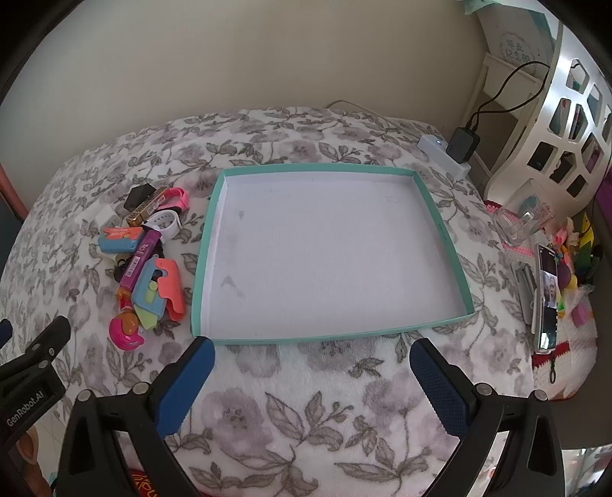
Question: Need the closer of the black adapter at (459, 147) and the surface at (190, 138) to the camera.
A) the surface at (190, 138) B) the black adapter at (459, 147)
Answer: B

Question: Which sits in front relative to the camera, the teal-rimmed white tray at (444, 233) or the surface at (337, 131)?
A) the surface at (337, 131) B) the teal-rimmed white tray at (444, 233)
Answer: B

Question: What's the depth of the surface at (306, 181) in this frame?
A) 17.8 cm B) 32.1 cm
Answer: B

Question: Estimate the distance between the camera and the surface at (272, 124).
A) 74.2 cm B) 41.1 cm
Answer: B

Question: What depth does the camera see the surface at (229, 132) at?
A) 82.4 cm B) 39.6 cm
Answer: B

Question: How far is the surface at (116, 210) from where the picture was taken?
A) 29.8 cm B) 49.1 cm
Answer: A

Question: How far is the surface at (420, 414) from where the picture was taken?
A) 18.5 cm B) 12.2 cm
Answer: A

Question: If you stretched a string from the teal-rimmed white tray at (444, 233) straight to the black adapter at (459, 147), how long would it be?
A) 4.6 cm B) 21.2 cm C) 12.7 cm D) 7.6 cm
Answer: B

